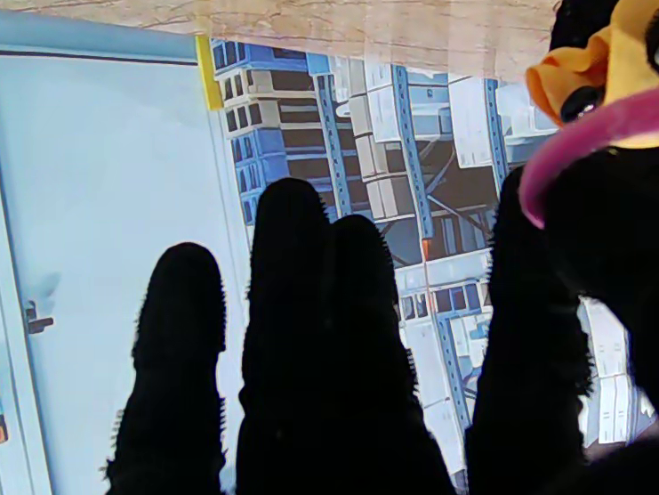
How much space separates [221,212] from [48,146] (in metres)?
0.140

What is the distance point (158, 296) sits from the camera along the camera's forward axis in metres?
0.112

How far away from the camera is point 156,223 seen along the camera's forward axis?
1.393ft

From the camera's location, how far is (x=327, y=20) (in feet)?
1.283

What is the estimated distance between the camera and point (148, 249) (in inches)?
16.59

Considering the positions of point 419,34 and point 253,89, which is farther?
point 253,89

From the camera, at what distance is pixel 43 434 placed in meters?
0.386

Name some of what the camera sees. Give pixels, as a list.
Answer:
- pink band (644, 140)

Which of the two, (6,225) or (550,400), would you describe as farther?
(6,225)

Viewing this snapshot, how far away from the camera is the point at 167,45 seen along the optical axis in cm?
43.0

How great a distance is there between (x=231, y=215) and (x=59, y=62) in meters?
0.178

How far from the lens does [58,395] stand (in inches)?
15.41

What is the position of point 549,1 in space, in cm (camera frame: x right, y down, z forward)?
(16.9, -19.0, 35.0)

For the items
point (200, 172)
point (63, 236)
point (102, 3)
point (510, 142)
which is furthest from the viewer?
point (510, 142)

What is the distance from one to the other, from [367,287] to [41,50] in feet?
1.292

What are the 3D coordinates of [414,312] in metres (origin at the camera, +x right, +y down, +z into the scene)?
(0.097, 0.072, 0.538)

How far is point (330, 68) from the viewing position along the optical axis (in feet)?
1.656

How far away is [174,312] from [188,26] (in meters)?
0.366
